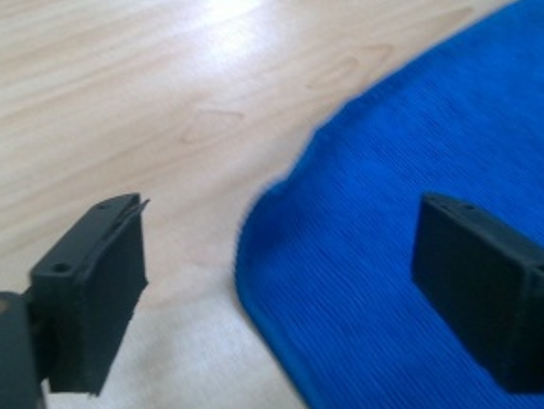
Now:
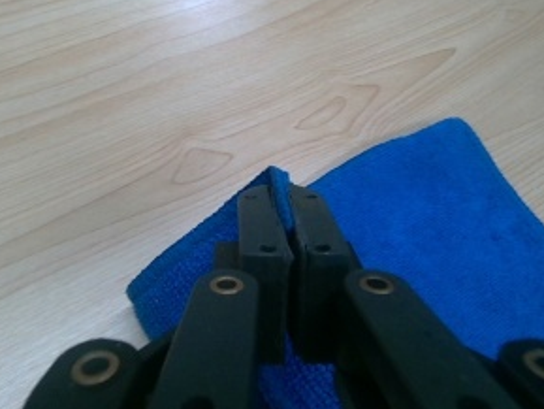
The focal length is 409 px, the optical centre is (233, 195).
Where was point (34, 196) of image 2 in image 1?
[49, 159]
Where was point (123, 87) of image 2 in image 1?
[134, 62]
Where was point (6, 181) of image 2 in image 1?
[22, 147]
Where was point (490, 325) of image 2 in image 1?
hidden
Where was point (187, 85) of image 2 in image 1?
[196, 56]
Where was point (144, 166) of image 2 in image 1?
[154, 129]
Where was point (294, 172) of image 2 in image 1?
[307, 127]
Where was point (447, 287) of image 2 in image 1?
hidden
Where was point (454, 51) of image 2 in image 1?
[471, 10]
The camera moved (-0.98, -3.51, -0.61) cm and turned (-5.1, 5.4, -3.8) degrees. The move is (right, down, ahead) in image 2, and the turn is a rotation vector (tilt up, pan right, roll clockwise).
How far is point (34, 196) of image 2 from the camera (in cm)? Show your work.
In image 1: (49, 159)
Lens distortion: small
Without the rotation = (49, 159) rotated by (5.1, -5.4, 3.8) degrees = (2, 105)
Parallax in y = 105 - 196 = -91 px
Pixels from centre = 105 - 195 = -90 px
Depth = (focal length × move down - pixels from centre × move ahead) / parallax = (409 × (-3.51) - (-90) × (-0.61)) / (-91) = (-1435.59 - 54.9) / (-91) = -1490.49 / (-91) = 16.4 cm
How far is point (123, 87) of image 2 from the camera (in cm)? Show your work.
In image 1: (134, 62)
Lens distortion: small
Without the rotation = (134, 62) rotated by (5.1, -5.4, 3.8) degrees = (99, 8)
Parallax in y = 8 - 87 = -79 px
Pixels from centre = 8 - 195 = -187 px
Depth = (focal length × move down - pixels from centre × move ahead) / parallax = (409 × (-3.51) - (-187) × (-0.61)) / (-79) = (-1435.59 - 114.07) / (-79) = -1549.66 / (-79) = 19.6 cm
